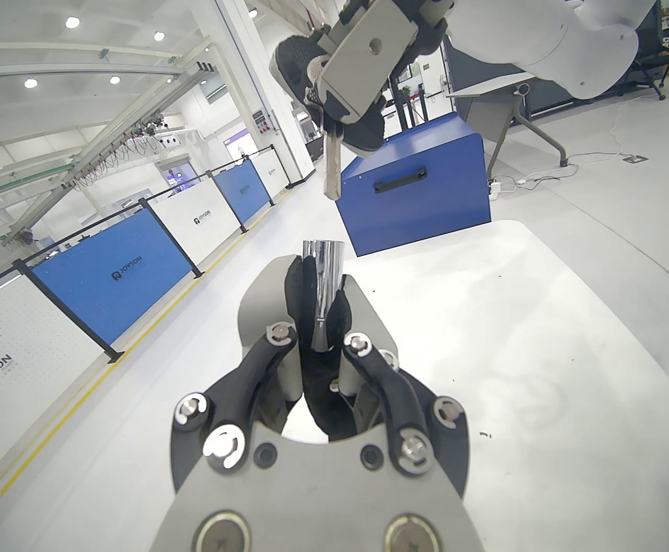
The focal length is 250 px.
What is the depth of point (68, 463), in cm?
145.6
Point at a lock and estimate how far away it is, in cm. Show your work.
Position in the image: (323, 277)
Opposite edges: (316, 351), (324, 240)
Size in the image = √((324 - 316)² + (351 - 240)²) = 111 px
Actual size ≈ 4.9 cm
Distance = focal length · actual size / size in the image = 250 · 4.9 / 111 = 11.0 cm
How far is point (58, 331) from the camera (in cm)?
217.1
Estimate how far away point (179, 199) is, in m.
3.539
